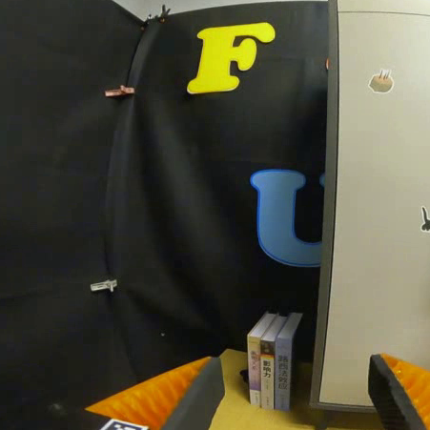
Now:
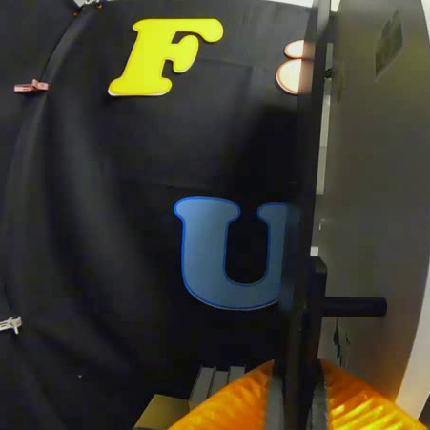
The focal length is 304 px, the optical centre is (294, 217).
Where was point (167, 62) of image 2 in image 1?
[232, 62]
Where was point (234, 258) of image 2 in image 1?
[300, 221]
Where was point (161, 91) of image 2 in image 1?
[231, 86]
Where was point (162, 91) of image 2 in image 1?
[232, 86]
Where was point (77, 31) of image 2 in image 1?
[149, 43]
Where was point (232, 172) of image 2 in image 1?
[299, 147]
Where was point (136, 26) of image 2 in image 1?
[200, 34]
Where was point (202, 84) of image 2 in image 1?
[264, 77]
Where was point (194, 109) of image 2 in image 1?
[261, 98]
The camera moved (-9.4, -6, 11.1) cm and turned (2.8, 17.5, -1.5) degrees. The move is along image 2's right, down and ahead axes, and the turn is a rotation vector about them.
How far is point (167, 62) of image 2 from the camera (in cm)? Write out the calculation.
Same point in image 1: (232, 62)
Lens distortion: too large to triangulate
Depth by eye: about 67.0 cm
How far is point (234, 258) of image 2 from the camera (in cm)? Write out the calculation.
Same point in image 1: (300, 221)
Lens distortion: too large to triangulate
Depth by eye: about 71.0 cm
